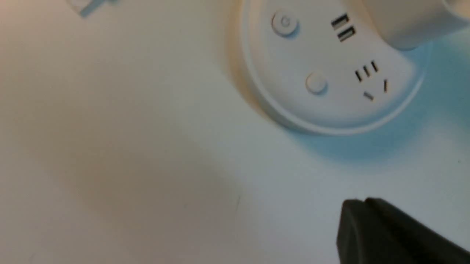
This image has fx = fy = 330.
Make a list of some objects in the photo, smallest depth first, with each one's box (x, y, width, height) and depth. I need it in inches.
white plastic part: [364, 0, 106, 50], 7.7 in
white plastic part: [272, 10, 27, 27], 8.3 in
white plastic part: [306, 72, 22, 23], 8.4 in
white round power strip: [238, 0, 193, 135], 8.4 in

